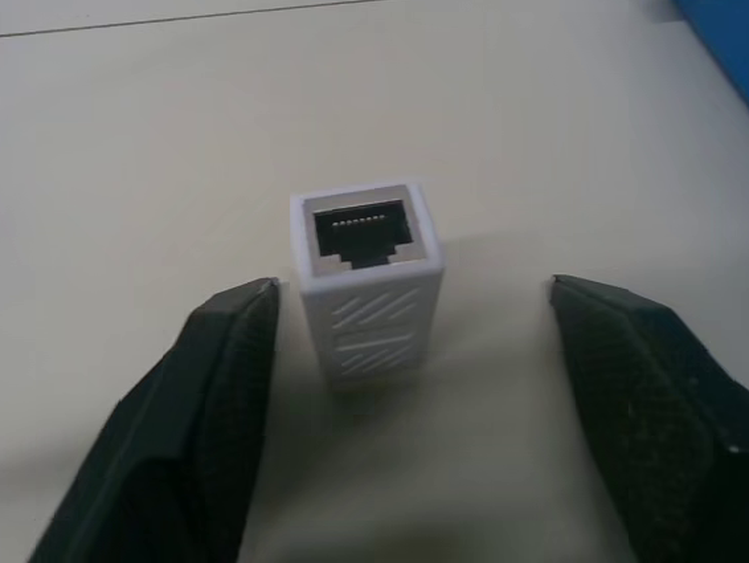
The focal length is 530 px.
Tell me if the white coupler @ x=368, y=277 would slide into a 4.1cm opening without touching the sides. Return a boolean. True
